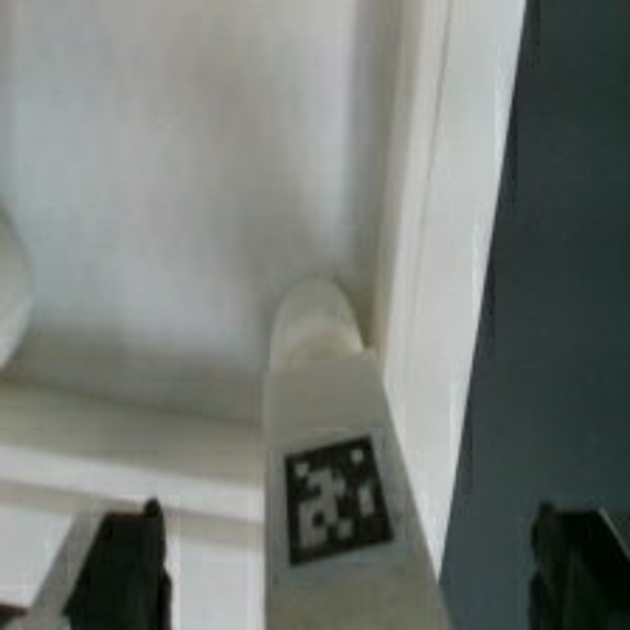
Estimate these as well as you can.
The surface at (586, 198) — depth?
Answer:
16.2 cm
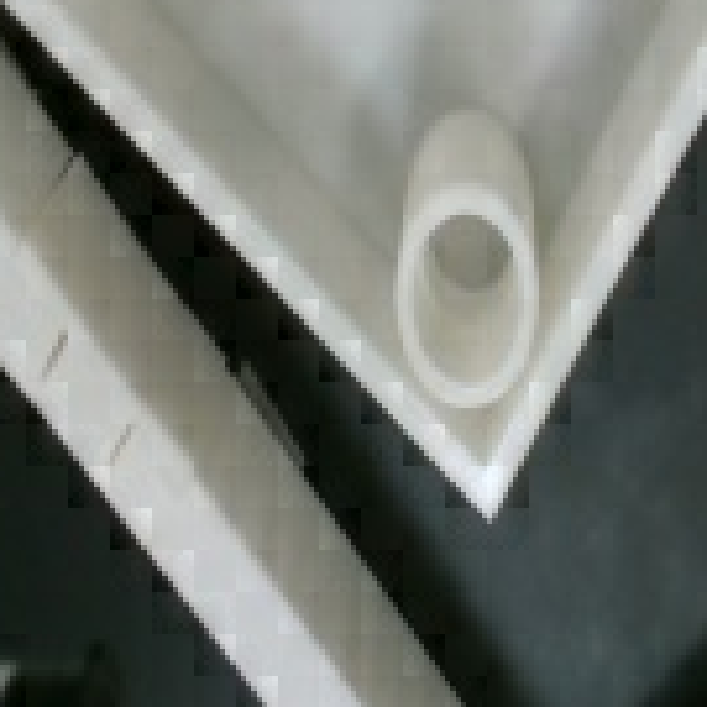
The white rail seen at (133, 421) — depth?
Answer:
20.8 cm
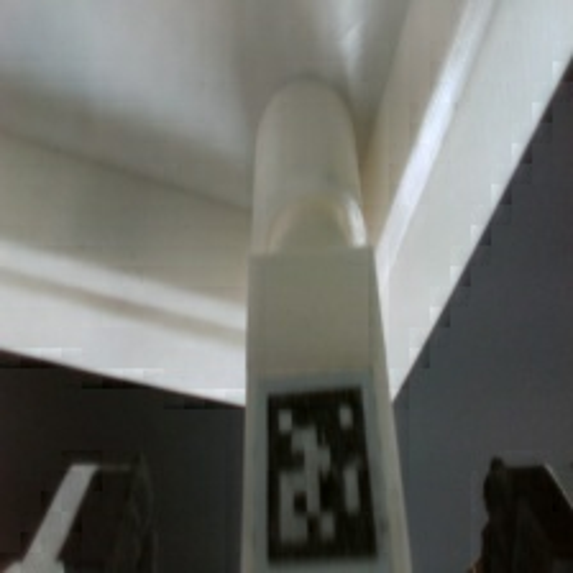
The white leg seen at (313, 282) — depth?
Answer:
9.6 cm
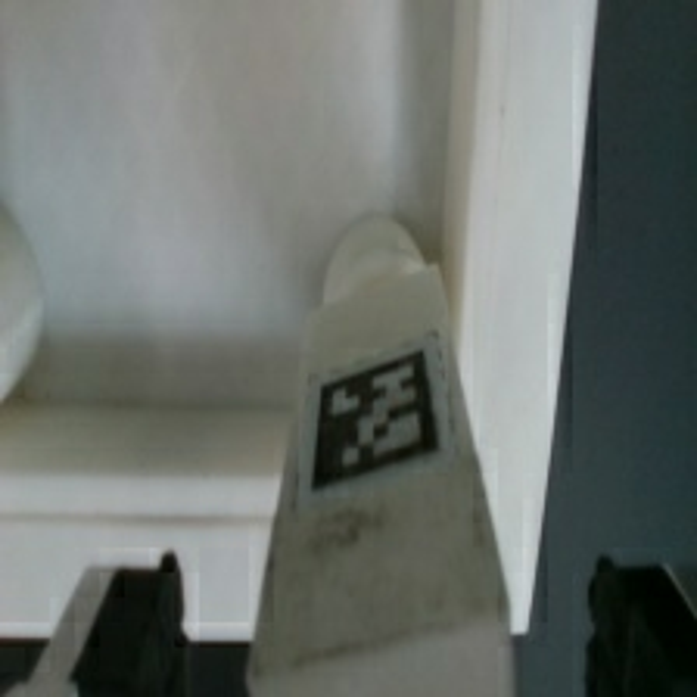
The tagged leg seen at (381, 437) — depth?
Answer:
7.9 cm
